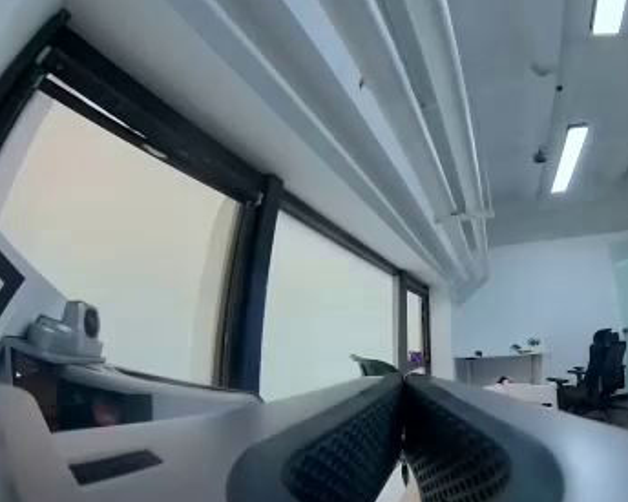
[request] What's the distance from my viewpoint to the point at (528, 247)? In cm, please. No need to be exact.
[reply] Approximately 311 cm.
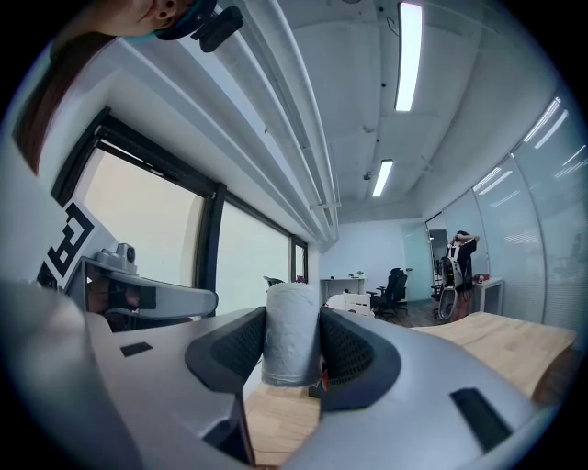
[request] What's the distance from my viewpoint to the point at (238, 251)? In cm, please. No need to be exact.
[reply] Approximately 121 cm.
